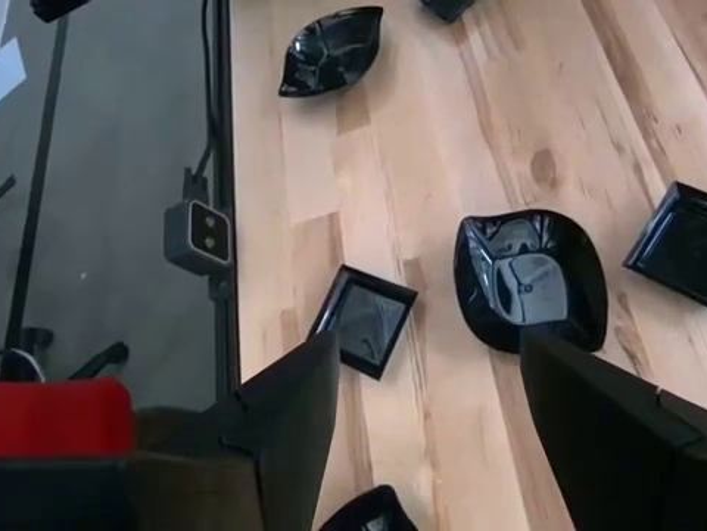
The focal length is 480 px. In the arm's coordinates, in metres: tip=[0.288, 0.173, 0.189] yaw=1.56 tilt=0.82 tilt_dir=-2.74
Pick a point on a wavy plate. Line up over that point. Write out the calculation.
Wavy plate: at (530, 280)
Spot straight below the gripper: (545, 411)
Error right in the picture ≈ 0.003 m
Error up in the picture ≈ 0.074 m
Picture right, in the arm's axes = (cos(yaw), sin(yaw)) = (cos(1.56), sin(1.56)) = (0.011, 1.000)
Picture up, in the arm's axes = (-sin(yaw), cos(yaw)) = (-1.000, 0.011)
Move = error right * picture right + error up * picture up = 0.003 * (0.011, 1.000) + 0.074 * (-1.000, 0.011) = (-0.074, 0.004) m
Goal = tip + move = (0.288, 0.173) + (-0.074, 0.004) = (0.214, 0.177) m
Distance to move = sqrt((-0.074)^2 + 0.004^2) = 0.074 m
Lined up to begin with (within 0.02 m)? 0.074 >= 0.02, so no
